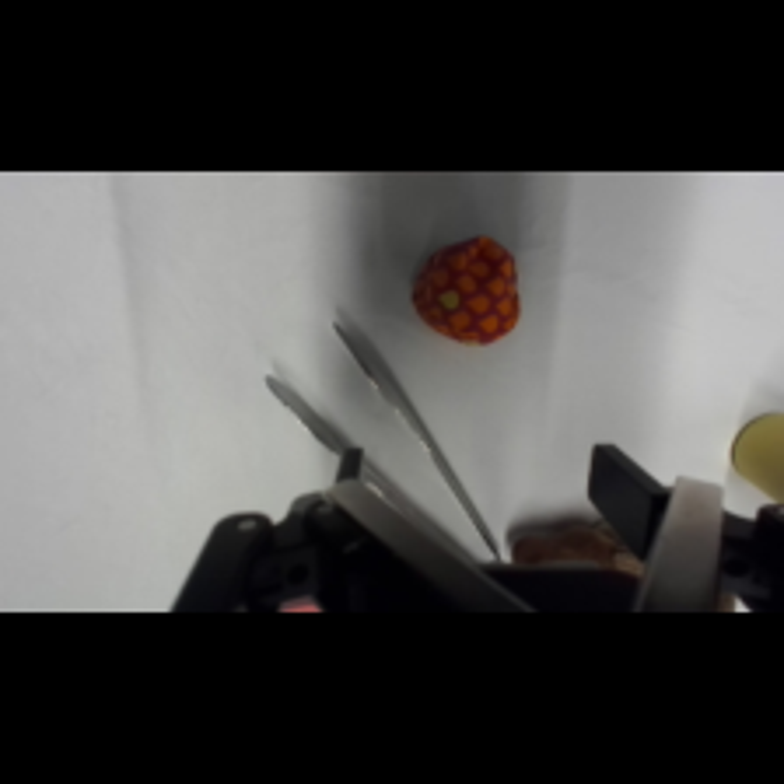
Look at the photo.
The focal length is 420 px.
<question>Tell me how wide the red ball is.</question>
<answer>0.061 meters</answer>
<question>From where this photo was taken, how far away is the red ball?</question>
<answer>0.246 meters</answer>
